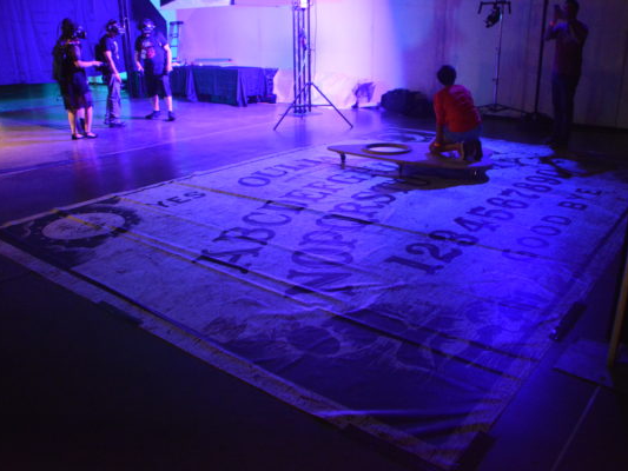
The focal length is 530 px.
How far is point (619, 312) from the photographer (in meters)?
2.08

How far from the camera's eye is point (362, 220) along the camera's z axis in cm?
398

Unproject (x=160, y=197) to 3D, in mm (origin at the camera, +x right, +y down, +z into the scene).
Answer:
(-1344, -336, 4696)

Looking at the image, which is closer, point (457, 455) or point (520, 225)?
point (457, 455)

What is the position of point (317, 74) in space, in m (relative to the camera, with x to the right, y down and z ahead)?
(0.08, -3.31, 10.90)

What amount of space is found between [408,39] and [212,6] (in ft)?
15.8

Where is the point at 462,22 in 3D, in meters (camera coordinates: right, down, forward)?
(2.51, -3.59, 8.88)

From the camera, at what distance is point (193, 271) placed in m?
3.21

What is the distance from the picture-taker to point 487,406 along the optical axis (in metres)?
2.00

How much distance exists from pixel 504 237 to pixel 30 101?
11.4m

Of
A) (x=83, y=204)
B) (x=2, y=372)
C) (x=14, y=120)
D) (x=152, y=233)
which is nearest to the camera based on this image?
(x=2, y=372)

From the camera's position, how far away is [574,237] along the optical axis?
11.8 ft

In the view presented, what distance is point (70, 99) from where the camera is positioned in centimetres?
693

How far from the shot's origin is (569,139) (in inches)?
275

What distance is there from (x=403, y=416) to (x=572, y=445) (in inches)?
22.8

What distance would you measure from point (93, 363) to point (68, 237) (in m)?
1.73

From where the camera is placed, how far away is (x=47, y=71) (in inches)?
494

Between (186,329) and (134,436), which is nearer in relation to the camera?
(134,436)

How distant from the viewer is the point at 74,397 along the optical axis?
2135 millimetres

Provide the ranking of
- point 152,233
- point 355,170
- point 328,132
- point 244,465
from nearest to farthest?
point 244,465, point 152,233, point 355,170, point 328,132

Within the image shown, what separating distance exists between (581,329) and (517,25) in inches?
280

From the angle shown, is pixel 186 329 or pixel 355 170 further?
pixel 355 170

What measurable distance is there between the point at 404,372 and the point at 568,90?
5162 mm
